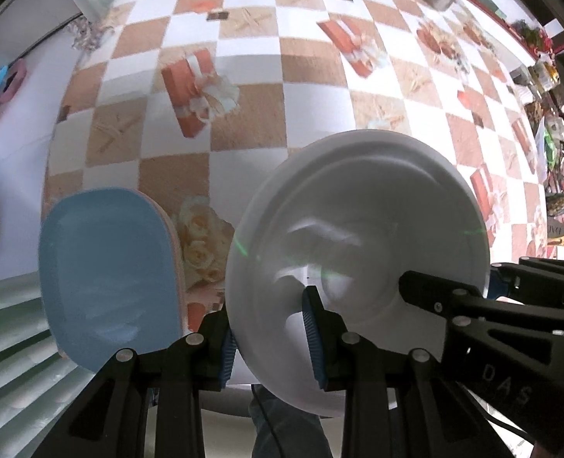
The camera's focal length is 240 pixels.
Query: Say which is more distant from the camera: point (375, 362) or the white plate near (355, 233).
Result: white plate near (355, 233)
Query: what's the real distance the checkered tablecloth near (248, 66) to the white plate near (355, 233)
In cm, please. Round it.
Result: 18
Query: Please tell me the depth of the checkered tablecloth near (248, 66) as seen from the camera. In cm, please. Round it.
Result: 18
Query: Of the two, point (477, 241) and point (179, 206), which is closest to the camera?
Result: point (477, 241)
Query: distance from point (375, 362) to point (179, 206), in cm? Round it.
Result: 17
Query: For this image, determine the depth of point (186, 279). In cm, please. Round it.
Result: 17
